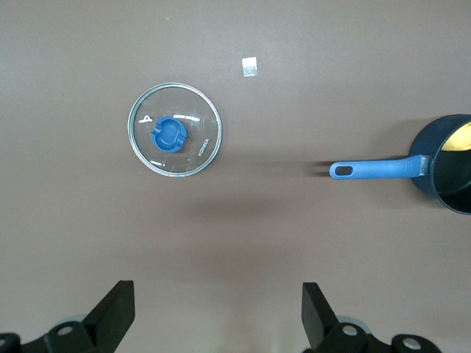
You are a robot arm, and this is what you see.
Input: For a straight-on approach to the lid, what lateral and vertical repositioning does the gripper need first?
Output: 9.8 cm left / 12.7 cm up
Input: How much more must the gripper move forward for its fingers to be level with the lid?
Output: Roughly 32.9 cm
